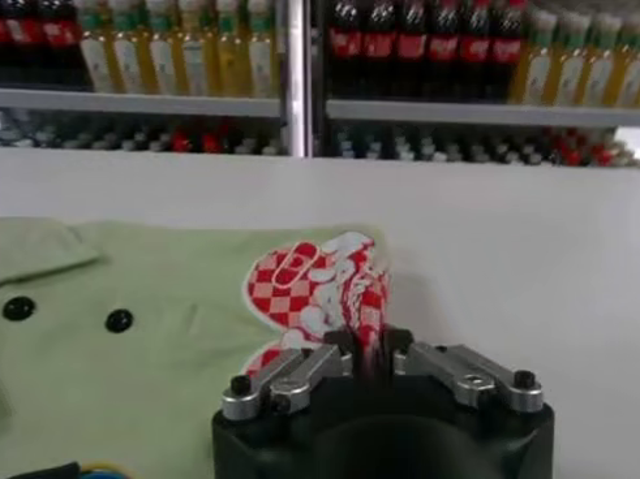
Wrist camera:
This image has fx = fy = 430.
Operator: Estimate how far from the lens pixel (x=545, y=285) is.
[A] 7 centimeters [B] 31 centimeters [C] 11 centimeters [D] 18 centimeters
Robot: B
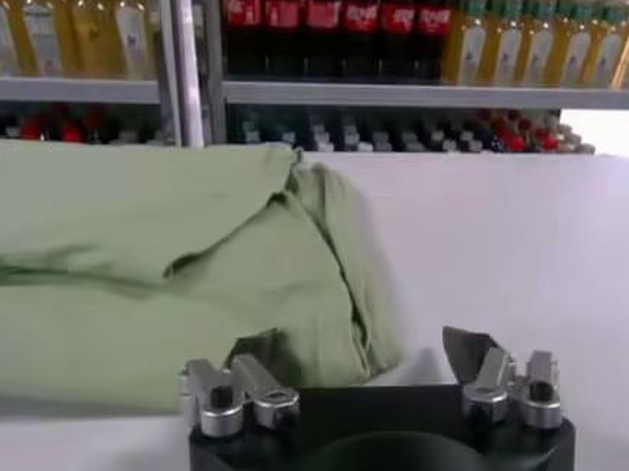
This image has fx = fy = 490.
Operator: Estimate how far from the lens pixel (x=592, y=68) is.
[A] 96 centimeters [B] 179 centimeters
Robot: A
